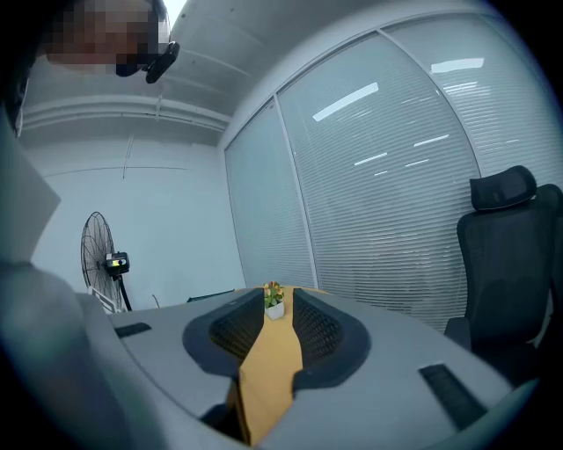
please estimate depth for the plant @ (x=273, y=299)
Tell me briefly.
Somewhere near 1.5 feet.
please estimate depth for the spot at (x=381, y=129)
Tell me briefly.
Somewhere near 1.8 feet.
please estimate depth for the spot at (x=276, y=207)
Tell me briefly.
Somewhere near 3.8 feet.
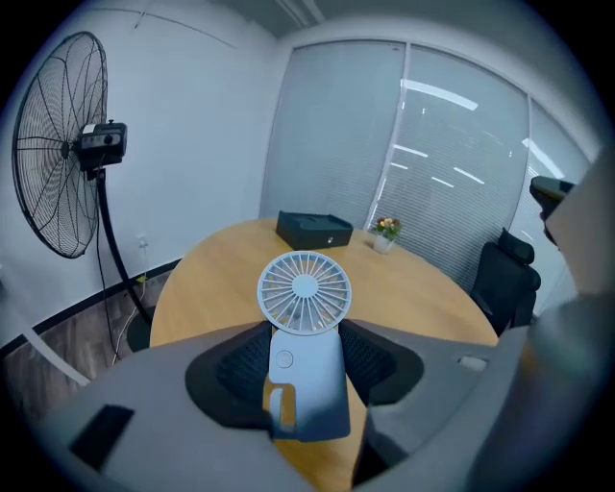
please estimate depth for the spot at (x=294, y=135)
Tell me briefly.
Somewhere near 3.7 feet.
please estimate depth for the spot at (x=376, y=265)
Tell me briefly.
Somewhere near 1.5 feet.
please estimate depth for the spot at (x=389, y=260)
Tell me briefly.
Somewhere near 1.7 feet.
